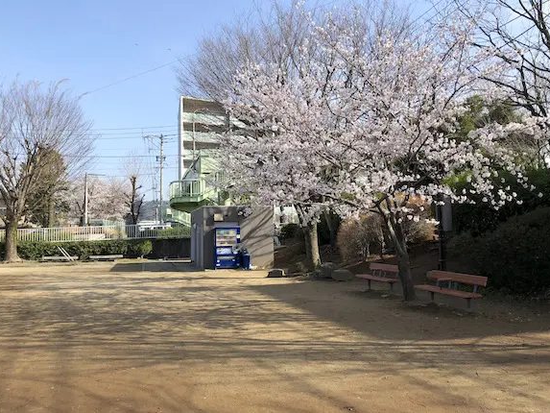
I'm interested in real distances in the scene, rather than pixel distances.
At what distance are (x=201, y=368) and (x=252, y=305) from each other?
4.62m

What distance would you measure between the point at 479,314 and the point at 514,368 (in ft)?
10.2

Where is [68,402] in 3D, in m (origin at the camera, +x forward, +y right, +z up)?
(4.12, -1.85, -1.76)

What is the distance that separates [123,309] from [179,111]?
38.3m

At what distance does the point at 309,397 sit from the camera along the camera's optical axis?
428cm

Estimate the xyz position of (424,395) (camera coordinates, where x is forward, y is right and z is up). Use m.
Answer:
(4.31, 1.40, -1.76)

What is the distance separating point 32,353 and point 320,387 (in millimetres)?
3878

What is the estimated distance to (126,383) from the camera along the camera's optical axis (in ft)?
15.2

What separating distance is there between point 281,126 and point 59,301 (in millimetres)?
6787

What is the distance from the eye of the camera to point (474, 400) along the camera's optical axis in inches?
164

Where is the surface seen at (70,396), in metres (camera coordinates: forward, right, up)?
(4.30, -1.92, -1.78)

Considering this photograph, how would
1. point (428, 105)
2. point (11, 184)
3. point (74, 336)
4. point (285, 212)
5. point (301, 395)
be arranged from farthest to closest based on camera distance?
1. point (285, 212)
2. point (11, 184)
3. point (428, 105)
4. point (74, 336)
5. point (301, 395)

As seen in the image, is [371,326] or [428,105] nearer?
[371,326]

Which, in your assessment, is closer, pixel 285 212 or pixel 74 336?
pixel 74 336

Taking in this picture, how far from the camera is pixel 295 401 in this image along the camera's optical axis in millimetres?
4154

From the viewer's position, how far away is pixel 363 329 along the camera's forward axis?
284 inches

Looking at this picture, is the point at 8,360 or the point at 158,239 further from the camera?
the point at 158,239

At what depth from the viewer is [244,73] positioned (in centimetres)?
1346

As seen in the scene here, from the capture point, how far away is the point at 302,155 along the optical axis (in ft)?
32.4

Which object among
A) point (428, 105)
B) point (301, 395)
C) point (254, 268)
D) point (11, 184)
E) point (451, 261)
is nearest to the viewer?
point (301, 395)

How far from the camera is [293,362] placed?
5428mm

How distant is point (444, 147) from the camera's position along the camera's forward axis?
9.10 m

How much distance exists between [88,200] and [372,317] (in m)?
52.2
